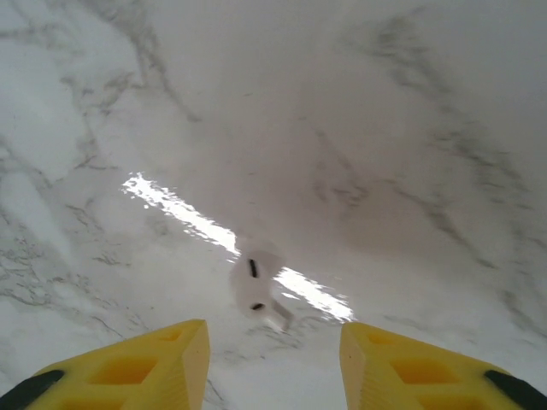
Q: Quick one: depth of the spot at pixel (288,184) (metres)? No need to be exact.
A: The camera is 0.12 m from the spot at pixel (288,184).
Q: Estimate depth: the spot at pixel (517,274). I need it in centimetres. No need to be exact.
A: The camera is 11 cm from the spot at pixel (517,274).
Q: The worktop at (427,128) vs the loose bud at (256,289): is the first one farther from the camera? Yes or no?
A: No.
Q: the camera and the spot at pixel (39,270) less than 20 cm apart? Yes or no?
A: Yes.
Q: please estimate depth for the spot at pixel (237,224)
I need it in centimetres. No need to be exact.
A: The depth is 12 cm.
